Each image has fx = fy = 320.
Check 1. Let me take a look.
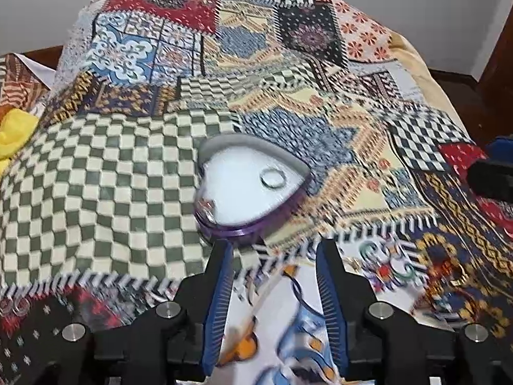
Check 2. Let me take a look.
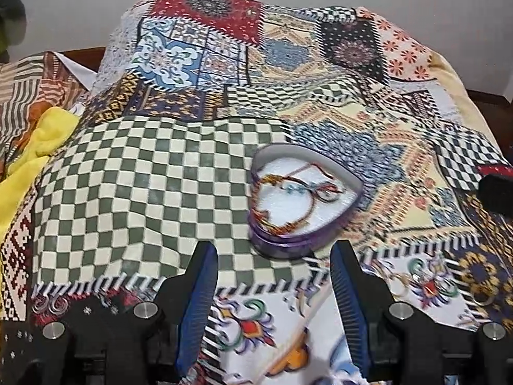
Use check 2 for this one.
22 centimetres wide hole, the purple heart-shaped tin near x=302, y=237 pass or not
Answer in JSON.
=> {"value": true}
